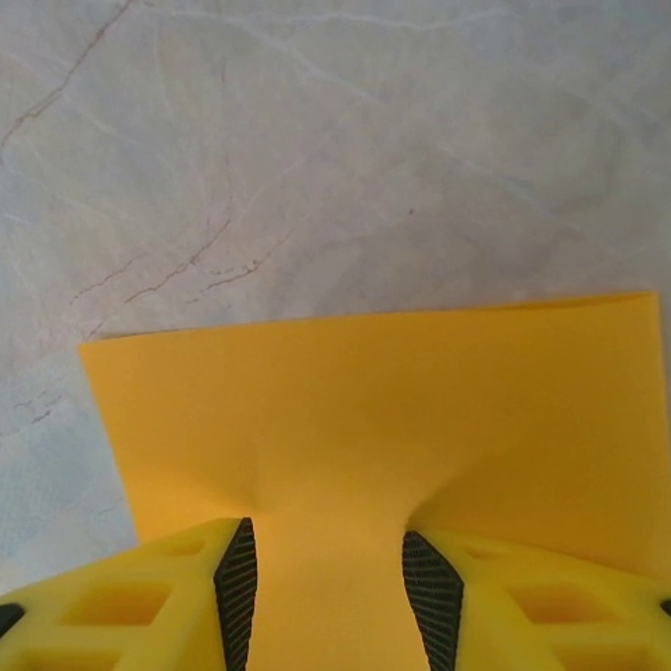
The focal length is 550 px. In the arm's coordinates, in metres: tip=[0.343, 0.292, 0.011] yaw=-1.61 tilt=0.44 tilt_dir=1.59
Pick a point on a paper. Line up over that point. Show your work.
Paper: at (509, 422)
Going straight down, the gripper lands at: (344, 535)
Error right in the picture ≈ 0.024 m
Error up in the picture ≈ 0.031 m
Picture right, in the arm's axes = (cos(yaw), sin(yaw)) = (cos(-1.61), sin(-1.61)) = (-0.039, -0.999)
Picture up, in the arm's axes = (-sin(yaw), cos(yaw)) = (0.999, -0.039)
Move = error right × picture right + error up × picture up = 0.024 × (-0.039, -0.999) + 0.031 × (0.999, -0.039) = (0.030, -0.025) m
Goal = tip + move = (0.343, 0.292) + (0.030, -0.025) = (0.373, 0.267) m
Length of the move = √(0.030² + (-0.025)²) = 0.039 m
Lined up to begin with (within 0.02 m)? 0.039 ≥ 0.02, so no
